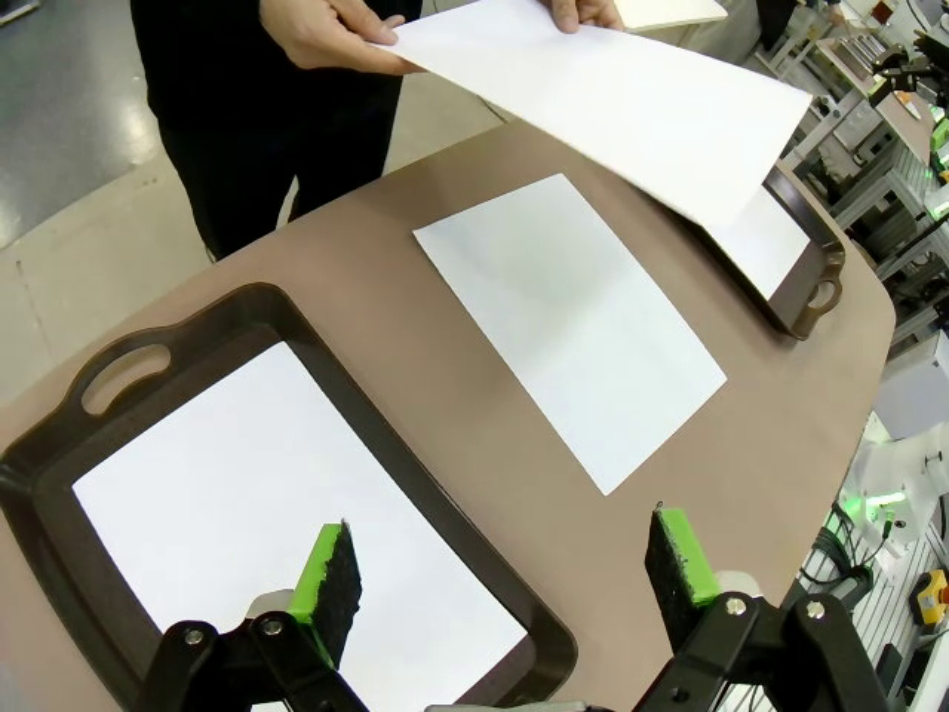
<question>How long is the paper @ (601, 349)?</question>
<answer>293 millimetres</answer>
